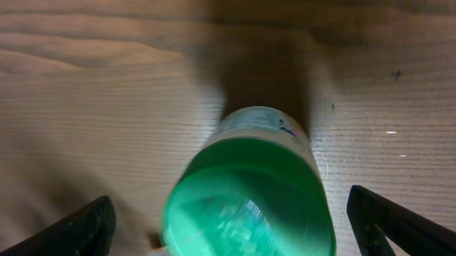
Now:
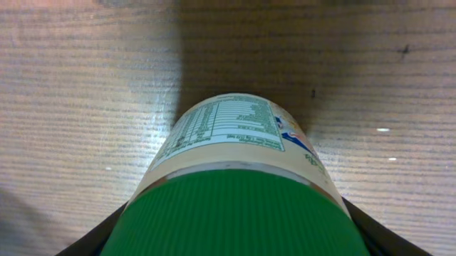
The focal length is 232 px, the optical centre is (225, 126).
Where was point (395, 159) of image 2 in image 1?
[405, 156]
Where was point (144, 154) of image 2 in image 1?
hidden
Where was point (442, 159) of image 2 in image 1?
[445, 155]
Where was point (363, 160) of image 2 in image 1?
[378, 157]
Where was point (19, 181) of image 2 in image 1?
[118, 180]
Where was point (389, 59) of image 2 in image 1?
[387, 80]
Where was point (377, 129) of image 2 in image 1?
[387, 132]
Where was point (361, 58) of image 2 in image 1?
[365, 81]
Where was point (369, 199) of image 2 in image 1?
[388, 191]
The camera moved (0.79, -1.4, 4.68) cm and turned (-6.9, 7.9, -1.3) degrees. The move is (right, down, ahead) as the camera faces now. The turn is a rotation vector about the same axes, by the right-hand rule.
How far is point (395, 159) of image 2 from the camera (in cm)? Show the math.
Match in image 1: (405, 156)
Lens distortion: small
Corrected for the turn = (405, 156) rotated by (6.9, -7.9, 1.3) degrees = (357, 130)
Parallax in x = 357 - 395 = -38 px
Pixels from centre = 357 - 225 = 132 px
Depth = (focal length × move right - pixels from centre × move ahead) / parallax = (232 × 0.79 - 132 × 4.68) / (-38) = (183.28 - 617.76) / (-38) = -434.48 / (-38) = 11.4 cm
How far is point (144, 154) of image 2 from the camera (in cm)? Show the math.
Match in image 1: hidden, so can't triangulate
Depth by eye ≈ 12.8 cm
